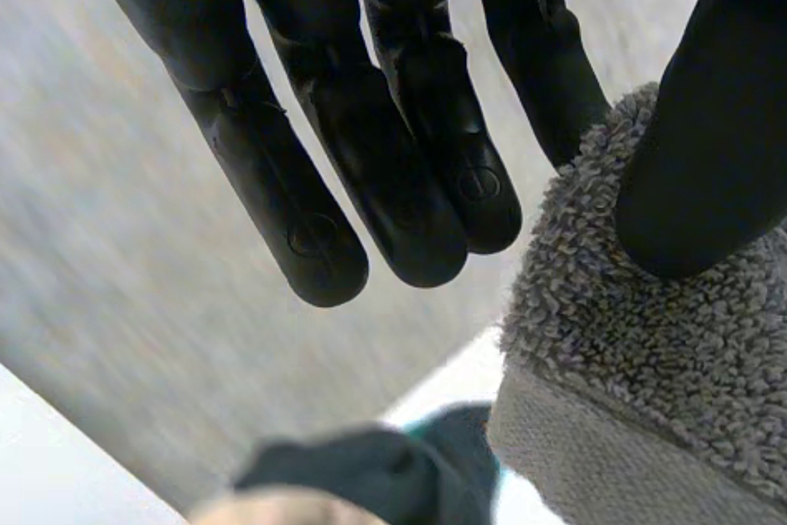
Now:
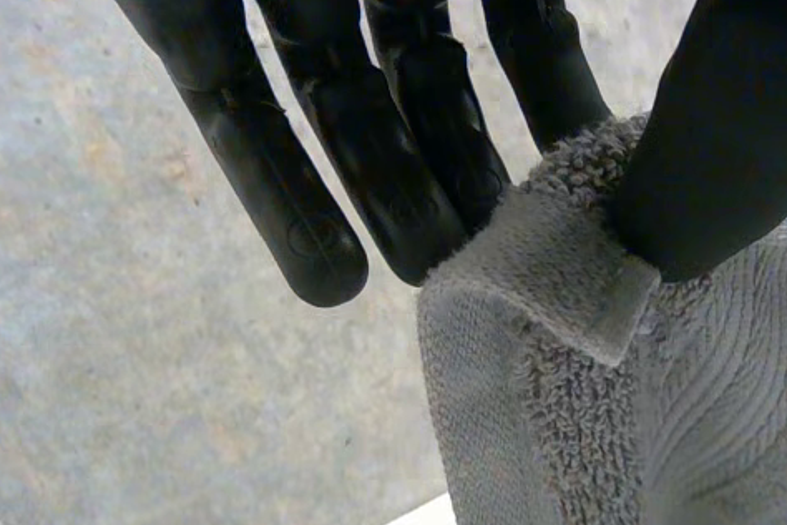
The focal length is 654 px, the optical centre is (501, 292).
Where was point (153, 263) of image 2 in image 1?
[198, 154]
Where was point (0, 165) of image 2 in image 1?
[32, 95]
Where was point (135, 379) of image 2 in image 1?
[217, 263]
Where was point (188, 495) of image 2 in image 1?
[295, 353]
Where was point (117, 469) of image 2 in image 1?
[228, 343]
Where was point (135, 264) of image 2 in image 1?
[182, 160]
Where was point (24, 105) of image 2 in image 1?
[30, 30]
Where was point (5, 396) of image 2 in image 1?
[116, 302]
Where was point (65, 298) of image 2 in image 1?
[133, 205]
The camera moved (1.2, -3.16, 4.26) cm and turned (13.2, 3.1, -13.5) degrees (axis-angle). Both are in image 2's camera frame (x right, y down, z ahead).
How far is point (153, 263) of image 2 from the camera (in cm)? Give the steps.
Match in image 1: (198, 154)
Lens distortion: small
With the camera's turn undone = (198, 154) rotated by (-13.2, -3.1, 13.5) degrees = (188, 234)
Disparity in x = 188 − 153 = 35 px
Pixels from centre = 188 − 501 = -313 px
Depth = (focal length × move right − pixels from centre × move ahead) / disparity = (654 × 1.2 − (-313) × 4.26) / 35 = (784.8 − (-1333.38)) / 35 = 2118.18 / 35 = 60.5 cm
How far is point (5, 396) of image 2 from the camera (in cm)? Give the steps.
Match in image 1: (116, 302)
Lens distortion: small
With the camera's turn undone = (116, 302) rotated by (-13.2, -3.1, 13.5) degrees = (52, 357)
Disparity in x = 52 − 5 = 47 px
Pixels from centre = 52 − 501 = -449 px
Depth = (focal length × move right − pixels from centre × move ahead) / disparity = (654 × 1.2 − (-449) × 4.26) / 47 = (784.8 − (-1912.74)) / 47 = 2697.54 / 47 = 57.4 cm
